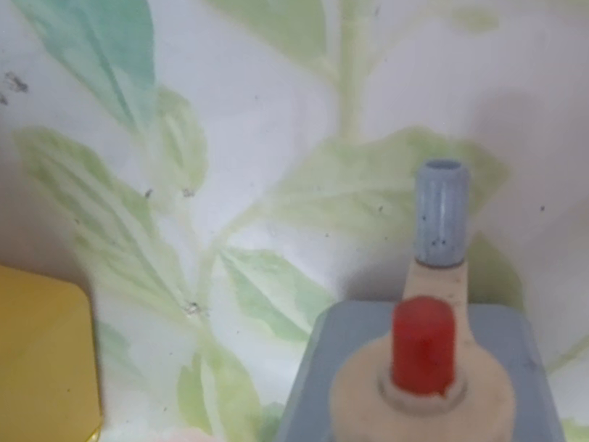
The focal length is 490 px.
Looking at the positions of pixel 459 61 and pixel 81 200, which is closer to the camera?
pixel 459 61

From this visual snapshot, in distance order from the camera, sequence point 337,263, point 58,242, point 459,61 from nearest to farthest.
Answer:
point 459,61
point 337,263
point 58,242

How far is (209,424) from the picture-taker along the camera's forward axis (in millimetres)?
167

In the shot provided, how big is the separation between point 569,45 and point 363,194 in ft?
0.185

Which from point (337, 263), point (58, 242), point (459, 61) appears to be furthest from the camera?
point (58, 242)

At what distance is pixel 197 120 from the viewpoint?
12.9 cm

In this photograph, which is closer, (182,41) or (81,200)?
(182,41)

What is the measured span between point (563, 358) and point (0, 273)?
158 millimetres

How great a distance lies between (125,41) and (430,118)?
0.071 meters

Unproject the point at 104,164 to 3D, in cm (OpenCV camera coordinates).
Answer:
(-4.5, -1.3, 14.1)

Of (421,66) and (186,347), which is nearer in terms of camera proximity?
(421,66)

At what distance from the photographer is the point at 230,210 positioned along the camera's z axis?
13.5 centimetres

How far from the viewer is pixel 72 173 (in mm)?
145

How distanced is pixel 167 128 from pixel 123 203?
25mm

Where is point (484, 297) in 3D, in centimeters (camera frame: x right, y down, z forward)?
(5.1, 1.9, 12.2)

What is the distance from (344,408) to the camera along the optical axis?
6.6cm

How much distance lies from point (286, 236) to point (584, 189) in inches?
3.00

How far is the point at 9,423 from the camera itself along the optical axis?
0.442ft

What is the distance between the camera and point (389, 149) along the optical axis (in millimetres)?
116

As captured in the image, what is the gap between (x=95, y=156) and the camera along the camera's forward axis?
0.461 ft

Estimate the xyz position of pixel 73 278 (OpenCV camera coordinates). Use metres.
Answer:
(-0.060, 0.016, 0.158)

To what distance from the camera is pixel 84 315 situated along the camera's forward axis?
15.5 centimetres
